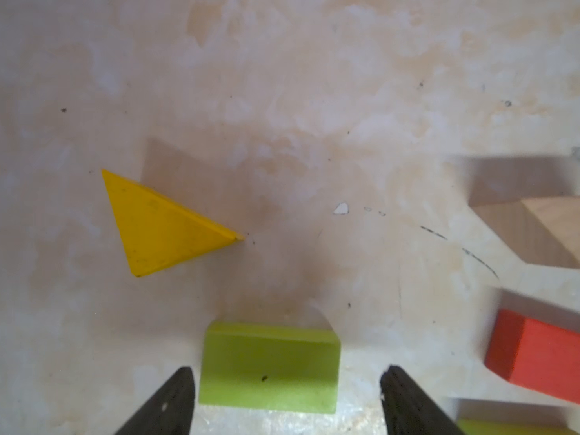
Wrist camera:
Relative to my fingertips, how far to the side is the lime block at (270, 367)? Left 0.007 m.
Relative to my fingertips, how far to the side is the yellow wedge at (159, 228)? Left 0.048 m.
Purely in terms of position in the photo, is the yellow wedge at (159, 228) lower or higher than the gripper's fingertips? Higher.
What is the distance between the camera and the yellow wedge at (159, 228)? 0.100 m.
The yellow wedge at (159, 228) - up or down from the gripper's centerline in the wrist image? Up.
